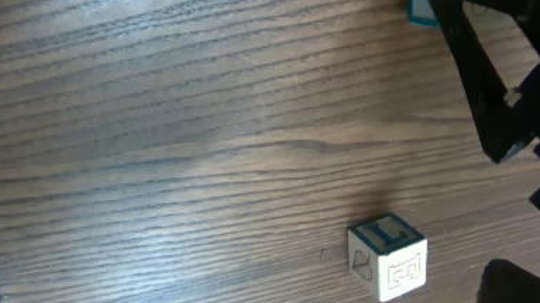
What's the depth to the pale block at (388, 247)?
Approx. 23.4 cm.
Do you know how wide the pale block at (388, 247) is?
Approx. 4.5 cm.
